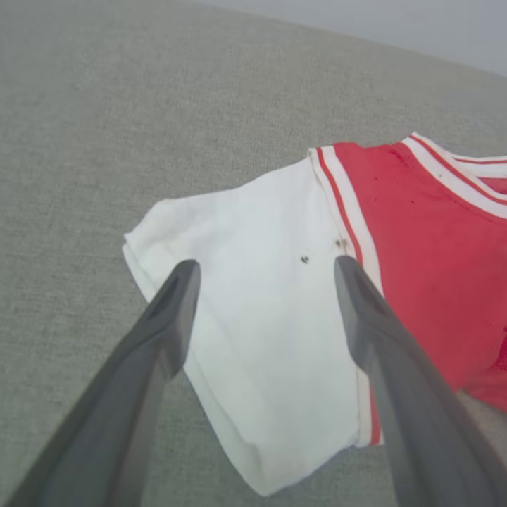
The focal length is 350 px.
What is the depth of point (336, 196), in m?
0.21
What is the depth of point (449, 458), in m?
0.05
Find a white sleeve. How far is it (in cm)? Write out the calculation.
Location: (272, 374)
Endpoints: (210, 194), (330, 457)
Size in pixels = sqrt((330 - 210)**2 + (457 - 194)**2) = 289 px
True size ~ 14.4 cm
Depth = focal length * true size / size in pixels = 350 * 14.4 / 289 = 17.4 cm
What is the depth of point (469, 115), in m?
0.30
